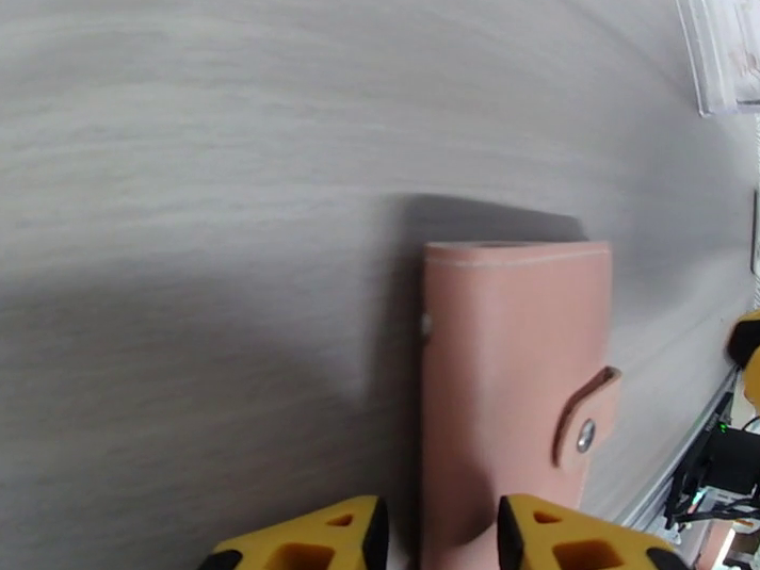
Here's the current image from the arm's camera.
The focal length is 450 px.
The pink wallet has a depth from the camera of 9cm.
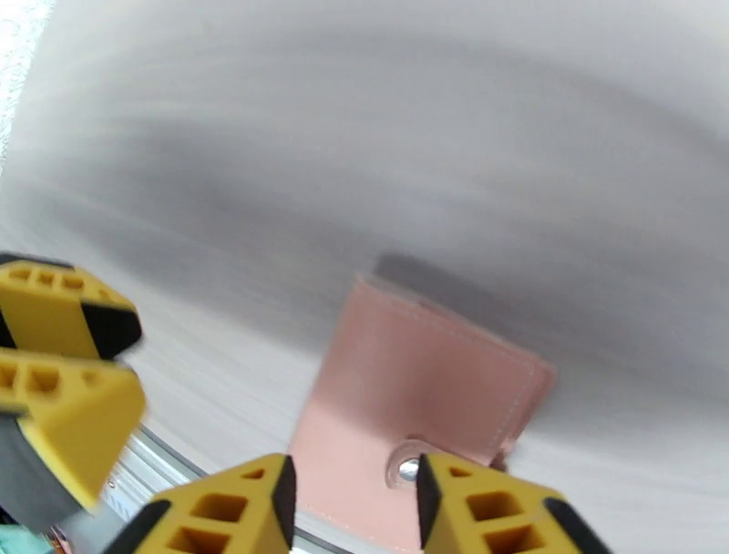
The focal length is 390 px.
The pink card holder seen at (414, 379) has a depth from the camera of 13cm.
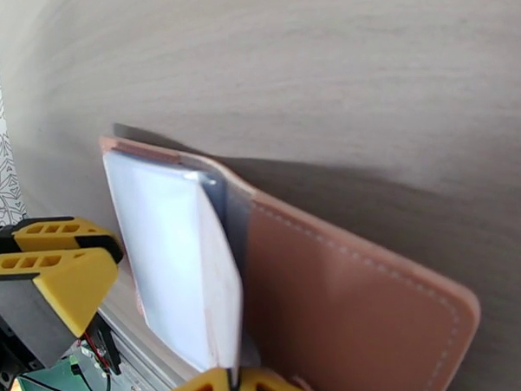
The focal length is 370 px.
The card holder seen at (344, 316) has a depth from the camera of 8cm.
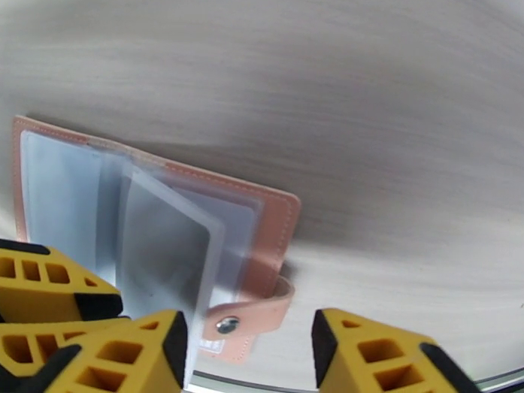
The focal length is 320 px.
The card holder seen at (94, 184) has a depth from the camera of 13cm.
